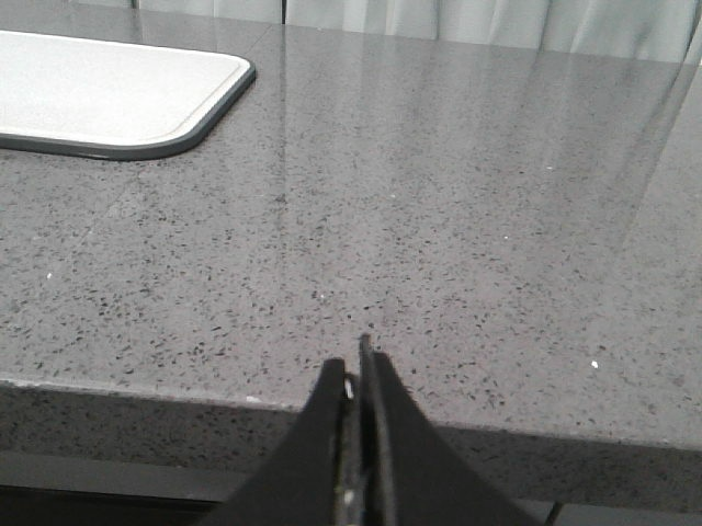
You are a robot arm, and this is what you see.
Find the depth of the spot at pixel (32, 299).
It's about 21.6 cm away.

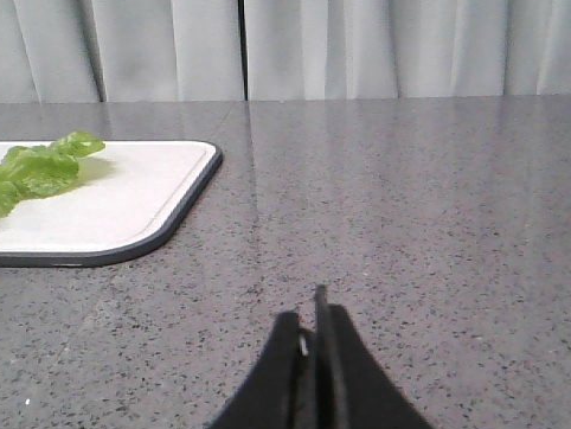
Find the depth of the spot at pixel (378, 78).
It's about 74.2 cm away.

